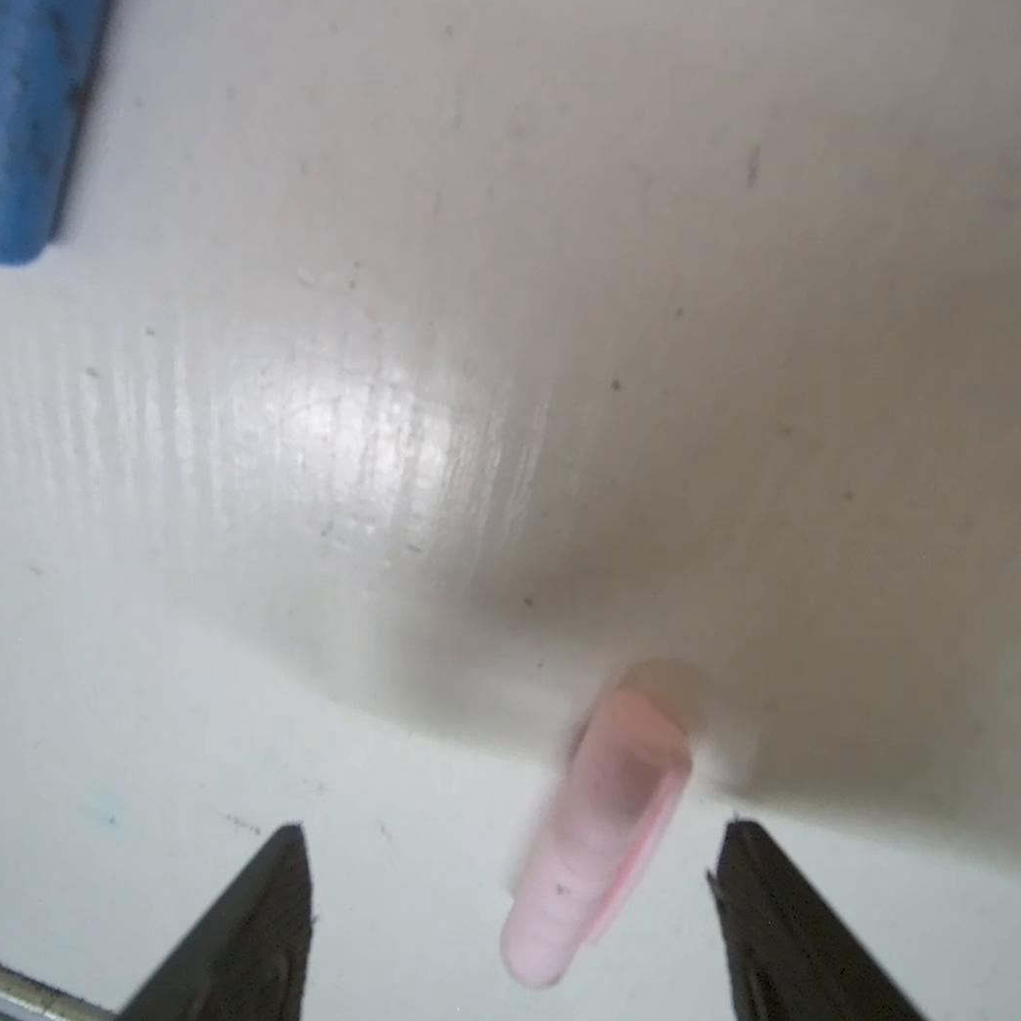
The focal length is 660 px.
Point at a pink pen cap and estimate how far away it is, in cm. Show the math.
Pixel: (593, 833)
Endpoints: (545, 822), (644, 866)
Apparent span = sqrt((644 - 545)^2 + (866 - 822)^2) = 108 px
Actual span: about 1.7 cm
Depth = focal length * actual span / apparent span = 660 * 1.7 / 108 = 10.4 cm
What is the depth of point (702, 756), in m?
0.10
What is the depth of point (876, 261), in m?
0.07
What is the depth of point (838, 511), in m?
0.08
